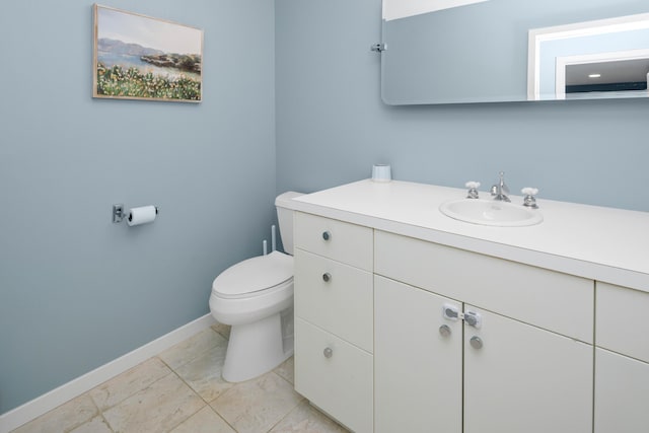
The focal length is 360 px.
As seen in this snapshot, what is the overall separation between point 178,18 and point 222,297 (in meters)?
1.44

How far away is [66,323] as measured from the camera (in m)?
1.64

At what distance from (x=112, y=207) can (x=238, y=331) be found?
2.80ft

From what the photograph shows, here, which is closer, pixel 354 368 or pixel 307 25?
pixel 354 368

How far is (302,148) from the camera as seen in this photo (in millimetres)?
2309

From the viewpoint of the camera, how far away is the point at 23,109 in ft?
4.67

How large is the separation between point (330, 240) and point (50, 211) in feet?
3.94

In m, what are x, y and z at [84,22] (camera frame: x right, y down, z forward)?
(-1.02, -0.83, 1.55)

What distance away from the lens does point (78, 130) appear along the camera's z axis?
158 centimetres

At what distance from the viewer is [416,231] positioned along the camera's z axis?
1122mm

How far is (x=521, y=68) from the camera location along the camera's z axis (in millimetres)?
1418

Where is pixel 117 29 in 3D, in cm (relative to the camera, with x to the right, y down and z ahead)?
(-93, -84, 162)

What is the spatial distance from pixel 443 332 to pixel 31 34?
1.87 metres

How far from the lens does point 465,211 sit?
1.43 m

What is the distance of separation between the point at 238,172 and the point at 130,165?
26.0 inches

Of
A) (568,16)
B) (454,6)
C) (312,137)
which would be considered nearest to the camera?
(568,16)

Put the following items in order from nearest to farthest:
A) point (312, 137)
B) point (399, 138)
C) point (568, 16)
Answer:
point (568, 16)
point (399, 138)
point (312, 137)

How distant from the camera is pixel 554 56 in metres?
1.35

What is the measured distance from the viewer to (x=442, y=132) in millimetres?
1688

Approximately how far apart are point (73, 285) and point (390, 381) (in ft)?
4.75

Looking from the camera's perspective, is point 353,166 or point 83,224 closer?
point 83,224

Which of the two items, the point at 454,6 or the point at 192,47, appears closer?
the point at 454,6

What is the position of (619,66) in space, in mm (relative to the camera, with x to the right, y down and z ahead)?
(996, -507, 1224)
